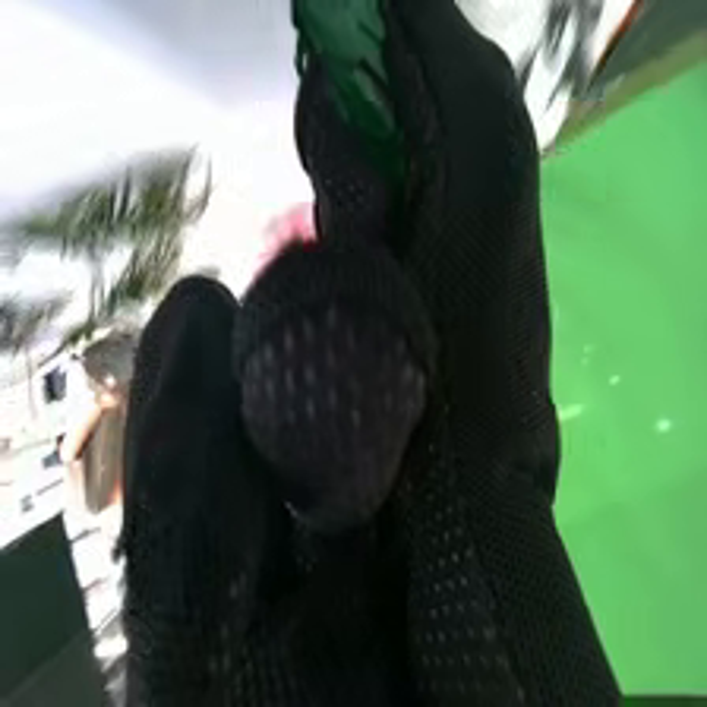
Prompt: Give the depth of the spot at (582, 222) relative to the camera. [centimetres]
Response: roughly 114.9 cm

Prompt: How far back from the lens is the spot at (689, 591), in centimetres?
Response: roughly 115.3 cm

Prompt: Figure out the depth difference between the spot at (654, 178) and the closer spot at (52, 677)
[centimetres]
Response: roughly 38.5 cm

Prompt: The spot at (579, 534) is how far from the camera, in centimetres?
Response: roughly 124.3 cm

Prompt: What's the camera depth reading for the spot at (623, 563), in centimetres?
Response: roughly 120.9 cm

Prompt: In this picture, how far from the camera is the spot at (658, 582), in centimetres?
Response: roughly 117.9 cm

